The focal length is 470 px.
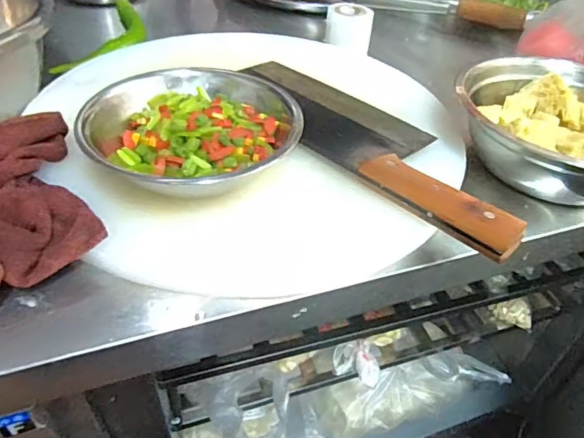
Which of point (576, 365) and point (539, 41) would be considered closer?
point (539, 41)

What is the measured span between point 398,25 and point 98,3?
1.479 feet

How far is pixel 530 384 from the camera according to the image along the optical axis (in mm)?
900

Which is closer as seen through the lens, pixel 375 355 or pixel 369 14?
pixel 369 14

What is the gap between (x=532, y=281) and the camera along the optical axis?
64.2 cm

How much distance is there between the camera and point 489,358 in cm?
93.6

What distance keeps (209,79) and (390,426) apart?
25.77 inches

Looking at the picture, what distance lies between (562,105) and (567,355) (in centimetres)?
54.4

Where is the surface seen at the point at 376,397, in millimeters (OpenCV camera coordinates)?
(140, 295, 777)

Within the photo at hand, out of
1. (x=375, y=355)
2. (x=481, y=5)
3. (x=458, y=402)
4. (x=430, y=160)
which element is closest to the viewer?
(x=430, y=160)

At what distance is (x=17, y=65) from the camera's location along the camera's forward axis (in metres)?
0.400

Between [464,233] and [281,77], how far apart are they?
0.843 feet

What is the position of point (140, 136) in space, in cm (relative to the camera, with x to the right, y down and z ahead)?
(-11.2, -6.1, 35.8)

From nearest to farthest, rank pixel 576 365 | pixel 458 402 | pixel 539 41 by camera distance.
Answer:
pixel 539 41
pixel 576 365
pixel 458 402

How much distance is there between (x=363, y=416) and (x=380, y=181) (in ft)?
1.844

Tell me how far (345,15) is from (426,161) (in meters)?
0.249

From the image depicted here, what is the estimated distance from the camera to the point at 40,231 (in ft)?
0.958

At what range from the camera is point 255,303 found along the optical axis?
0.951 ft

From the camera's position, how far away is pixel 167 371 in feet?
1.750

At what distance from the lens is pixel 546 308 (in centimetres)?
79.0

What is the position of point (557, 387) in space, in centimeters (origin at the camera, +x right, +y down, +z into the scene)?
(45.6, 28.8, 78.7)

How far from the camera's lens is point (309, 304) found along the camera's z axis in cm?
31.0
